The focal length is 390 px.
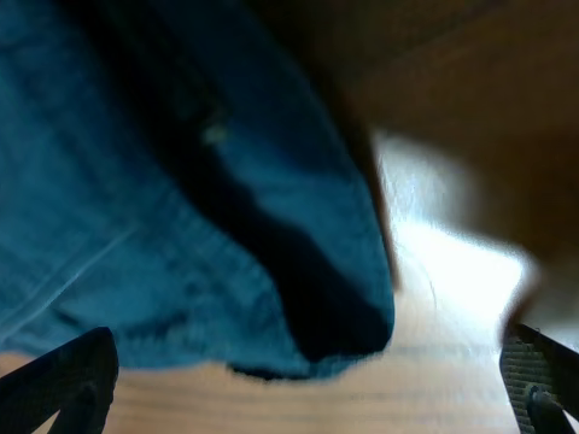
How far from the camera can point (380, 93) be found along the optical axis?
0.08 meters

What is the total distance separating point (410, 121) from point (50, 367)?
3.34 inches

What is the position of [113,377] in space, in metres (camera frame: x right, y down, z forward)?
(-0.044, 0.040, 0.099)

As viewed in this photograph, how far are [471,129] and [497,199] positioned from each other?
0.02 metres

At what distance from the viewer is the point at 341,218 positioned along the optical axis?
9.1cm

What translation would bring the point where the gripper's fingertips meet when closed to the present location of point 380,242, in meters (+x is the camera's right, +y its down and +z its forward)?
(0.018, -0.028, -0.003)

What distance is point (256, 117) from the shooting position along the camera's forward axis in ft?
0.28

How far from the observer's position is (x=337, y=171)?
0.281 feet

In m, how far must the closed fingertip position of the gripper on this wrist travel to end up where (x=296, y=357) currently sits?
0.02

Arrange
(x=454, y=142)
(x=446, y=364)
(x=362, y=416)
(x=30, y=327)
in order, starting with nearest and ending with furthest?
(x=454, y=142) → (x=446, y=364) → (x=362, y=416) → (x=30, y=327)

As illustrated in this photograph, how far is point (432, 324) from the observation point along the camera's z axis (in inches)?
3.96

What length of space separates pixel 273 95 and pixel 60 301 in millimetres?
129

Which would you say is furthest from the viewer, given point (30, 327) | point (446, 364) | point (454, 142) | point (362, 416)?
point (30, 327)

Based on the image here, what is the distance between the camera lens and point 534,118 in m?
0.07

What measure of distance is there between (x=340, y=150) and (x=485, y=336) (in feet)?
0.20

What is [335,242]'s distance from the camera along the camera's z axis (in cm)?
9.5

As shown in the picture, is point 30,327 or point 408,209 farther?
point 30,327

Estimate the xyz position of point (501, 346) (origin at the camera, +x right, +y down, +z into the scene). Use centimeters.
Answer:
(5.3, 3.3, 9.6)

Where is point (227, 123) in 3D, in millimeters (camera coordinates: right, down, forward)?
(-14, -21, 89)

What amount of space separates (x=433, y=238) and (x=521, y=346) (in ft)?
0.10

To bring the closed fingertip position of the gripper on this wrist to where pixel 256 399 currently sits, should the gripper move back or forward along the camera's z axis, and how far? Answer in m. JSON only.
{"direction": "forward", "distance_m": 0.059}

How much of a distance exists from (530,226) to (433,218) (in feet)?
0.06

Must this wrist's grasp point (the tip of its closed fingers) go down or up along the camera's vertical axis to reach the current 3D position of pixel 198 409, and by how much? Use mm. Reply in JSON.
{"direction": "down", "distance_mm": 52}

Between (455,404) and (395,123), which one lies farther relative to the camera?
(455,404)

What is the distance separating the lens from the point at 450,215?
8.3 cm

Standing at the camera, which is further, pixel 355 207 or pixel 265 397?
pixel 265 397

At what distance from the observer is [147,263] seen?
0.407 feet
